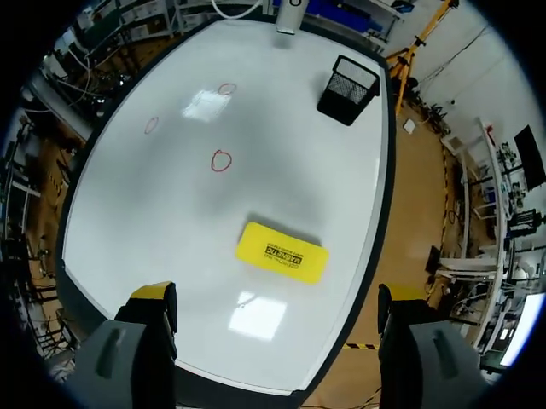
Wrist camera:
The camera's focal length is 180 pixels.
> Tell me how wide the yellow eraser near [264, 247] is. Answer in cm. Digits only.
4.5
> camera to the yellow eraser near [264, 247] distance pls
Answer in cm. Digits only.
20.9
